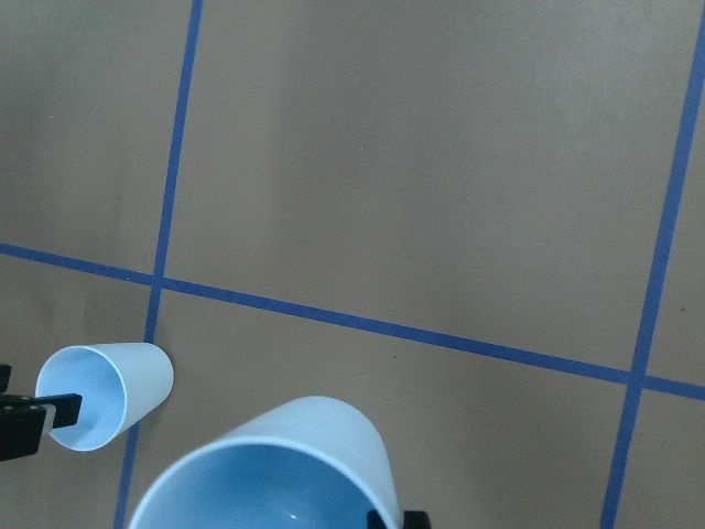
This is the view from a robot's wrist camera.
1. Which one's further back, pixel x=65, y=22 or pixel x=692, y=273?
Pixel x=65, y=22.
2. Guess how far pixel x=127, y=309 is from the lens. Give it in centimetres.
45.3 cm.
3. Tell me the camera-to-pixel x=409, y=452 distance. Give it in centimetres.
40.4 cm.
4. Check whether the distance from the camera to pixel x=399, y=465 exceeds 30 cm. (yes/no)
Yes.
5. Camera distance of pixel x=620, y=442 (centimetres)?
37.3 cm.
